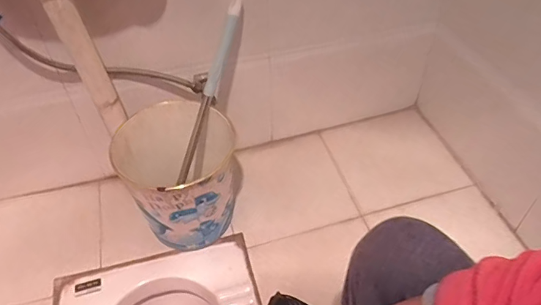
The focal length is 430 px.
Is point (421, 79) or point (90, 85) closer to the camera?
point (90, 85)

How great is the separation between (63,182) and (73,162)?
68 millimetres

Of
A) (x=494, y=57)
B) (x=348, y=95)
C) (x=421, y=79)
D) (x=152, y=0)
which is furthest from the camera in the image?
(x=348, y=95)

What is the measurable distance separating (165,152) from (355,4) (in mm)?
562

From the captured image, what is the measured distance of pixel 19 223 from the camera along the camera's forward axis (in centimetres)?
107.2

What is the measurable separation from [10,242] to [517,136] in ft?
3.89

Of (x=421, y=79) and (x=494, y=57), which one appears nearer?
(x=494, y=57)

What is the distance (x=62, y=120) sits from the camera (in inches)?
40.21

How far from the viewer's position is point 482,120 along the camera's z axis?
3.688ft

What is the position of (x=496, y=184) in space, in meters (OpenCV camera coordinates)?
(0.535, 0.075, 1.027)

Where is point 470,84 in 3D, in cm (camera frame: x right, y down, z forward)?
(49.0, -16.7, 106.5)

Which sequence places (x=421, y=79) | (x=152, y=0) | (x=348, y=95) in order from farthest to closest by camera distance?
1. (x=348, y=95)
2. (x=421, y=79)
3. (x=152, y=0)

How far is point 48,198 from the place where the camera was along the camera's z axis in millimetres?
1110

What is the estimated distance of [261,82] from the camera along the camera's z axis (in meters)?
1.11

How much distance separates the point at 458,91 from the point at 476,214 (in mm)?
312

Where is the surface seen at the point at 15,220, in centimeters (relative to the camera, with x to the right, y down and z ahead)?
(-63.2, 16.9, 107.6)

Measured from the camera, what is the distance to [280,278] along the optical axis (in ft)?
3.11

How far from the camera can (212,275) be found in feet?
3.21

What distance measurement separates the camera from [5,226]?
1066 millimetres

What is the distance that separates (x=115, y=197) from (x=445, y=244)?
2.896 feet

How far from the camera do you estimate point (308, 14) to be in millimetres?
1020

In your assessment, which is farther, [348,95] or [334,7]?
[348,95]

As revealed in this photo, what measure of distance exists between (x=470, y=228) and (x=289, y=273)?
0.47 metres
